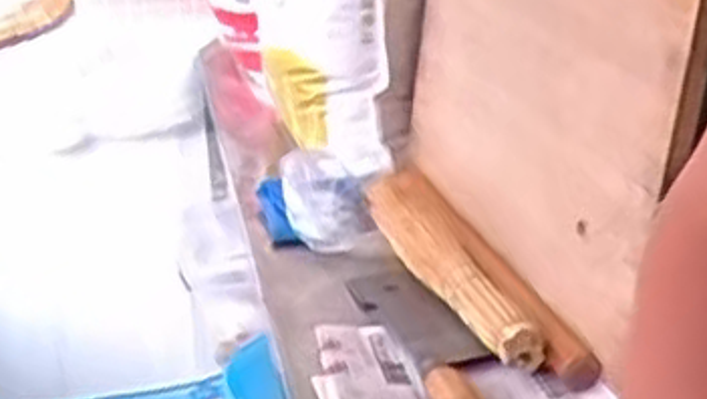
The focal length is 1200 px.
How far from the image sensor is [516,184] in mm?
935

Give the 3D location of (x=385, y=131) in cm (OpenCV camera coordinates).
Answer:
(3.1, -6.6, 116.4)

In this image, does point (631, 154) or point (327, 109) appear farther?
point (327, 109)

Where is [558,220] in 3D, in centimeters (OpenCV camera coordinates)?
(15.1, 1.6, 88.2)

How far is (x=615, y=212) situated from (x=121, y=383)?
49.06 inches

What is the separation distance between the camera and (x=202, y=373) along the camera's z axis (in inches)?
70.82

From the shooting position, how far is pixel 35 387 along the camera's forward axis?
188.4 centimetres

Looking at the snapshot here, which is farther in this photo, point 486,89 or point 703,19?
point 486,89

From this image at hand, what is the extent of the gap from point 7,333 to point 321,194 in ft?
2.912

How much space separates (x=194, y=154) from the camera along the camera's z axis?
1682 millimetres

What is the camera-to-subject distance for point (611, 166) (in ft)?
2.656

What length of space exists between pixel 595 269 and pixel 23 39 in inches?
35.59

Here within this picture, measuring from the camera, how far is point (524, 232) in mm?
930

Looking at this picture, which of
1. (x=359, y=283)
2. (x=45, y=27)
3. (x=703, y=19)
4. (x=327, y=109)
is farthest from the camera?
(x=45, y=27)

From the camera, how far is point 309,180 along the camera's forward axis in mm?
1091

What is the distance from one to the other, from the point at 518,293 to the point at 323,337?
0.151 meters

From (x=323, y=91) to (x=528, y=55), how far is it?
272mm

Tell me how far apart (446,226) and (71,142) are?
2.414 feet

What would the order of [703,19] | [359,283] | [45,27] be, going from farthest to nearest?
[45,27] > [359,283] > [703,19]

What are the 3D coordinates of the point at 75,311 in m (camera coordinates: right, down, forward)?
(-0.425, 0.171, 1.822)

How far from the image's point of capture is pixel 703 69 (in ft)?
2.372

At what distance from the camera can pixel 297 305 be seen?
0.952 m

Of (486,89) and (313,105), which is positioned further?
(313,105)
